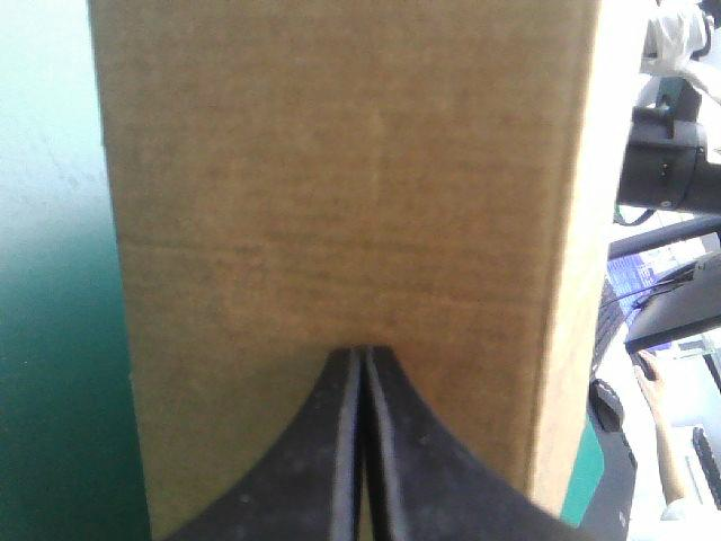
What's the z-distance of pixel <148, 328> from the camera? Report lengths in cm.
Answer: around 14.0 cm
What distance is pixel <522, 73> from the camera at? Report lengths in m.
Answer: around 0.096 m
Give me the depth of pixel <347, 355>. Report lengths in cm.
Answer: around 11.2 cm
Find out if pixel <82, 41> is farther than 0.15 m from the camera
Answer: yes
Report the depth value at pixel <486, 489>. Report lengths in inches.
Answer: around 2.7 in
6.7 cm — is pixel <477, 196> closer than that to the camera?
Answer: no
